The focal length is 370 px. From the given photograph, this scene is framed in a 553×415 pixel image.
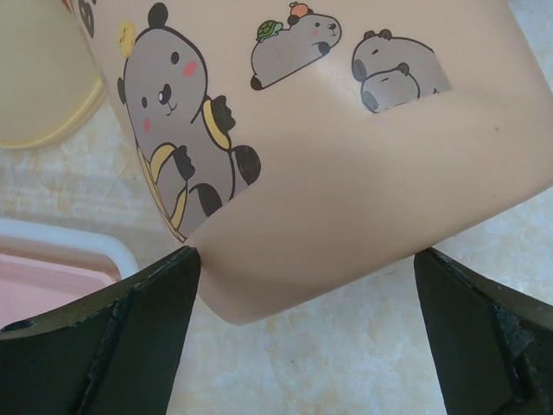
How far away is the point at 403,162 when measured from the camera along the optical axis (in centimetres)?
11.1

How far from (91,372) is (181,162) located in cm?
8.2

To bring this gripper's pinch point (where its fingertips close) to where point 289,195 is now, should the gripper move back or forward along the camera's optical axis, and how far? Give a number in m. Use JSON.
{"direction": "back", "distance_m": 0.028}

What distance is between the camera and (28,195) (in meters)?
0.448

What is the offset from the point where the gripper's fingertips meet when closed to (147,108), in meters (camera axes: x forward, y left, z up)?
(0.002, 0.063, 0.058)

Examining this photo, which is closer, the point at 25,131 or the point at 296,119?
the point at 296,119

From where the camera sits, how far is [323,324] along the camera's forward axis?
0.320 meters

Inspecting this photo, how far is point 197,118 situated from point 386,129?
0.066 meters

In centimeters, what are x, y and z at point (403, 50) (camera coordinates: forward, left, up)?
(11.3, -4.0, 4.9)

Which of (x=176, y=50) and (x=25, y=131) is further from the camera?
(x=25, y=131)

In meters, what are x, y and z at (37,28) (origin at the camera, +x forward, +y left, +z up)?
(0.351, 0.215, 0.161)

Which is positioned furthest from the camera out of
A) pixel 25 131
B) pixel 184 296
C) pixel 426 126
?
pixel 25 131

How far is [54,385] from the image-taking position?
0.067 m

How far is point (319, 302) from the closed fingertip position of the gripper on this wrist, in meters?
0.188

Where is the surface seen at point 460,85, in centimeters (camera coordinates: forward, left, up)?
(11.2, -5.8, 3.8)

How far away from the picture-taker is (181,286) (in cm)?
12.9

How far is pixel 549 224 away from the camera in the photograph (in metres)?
0.272

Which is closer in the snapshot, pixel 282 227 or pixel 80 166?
pixel 282 227

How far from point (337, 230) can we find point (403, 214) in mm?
21

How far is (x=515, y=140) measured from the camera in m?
0.111

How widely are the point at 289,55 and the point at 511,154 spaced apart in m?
0.077

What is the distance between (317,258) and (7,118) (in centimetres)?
40.8

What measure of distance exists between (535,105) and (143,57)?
140 mm

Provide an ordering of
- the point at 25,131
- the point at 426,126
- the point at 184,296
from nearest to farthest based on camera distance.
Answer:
1. the point at 426,126
2. the point at 184,296
3. the point at 25,131

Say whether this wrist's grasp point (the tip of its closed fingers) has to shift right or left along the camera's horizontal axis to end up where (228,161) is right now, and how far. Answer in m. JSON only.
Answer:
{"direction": "left", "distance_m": 0.028}

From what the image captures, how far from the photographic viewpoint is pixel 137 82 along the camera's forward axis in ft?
0.499

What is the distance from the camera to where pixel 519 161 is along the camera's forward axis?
0.363ft
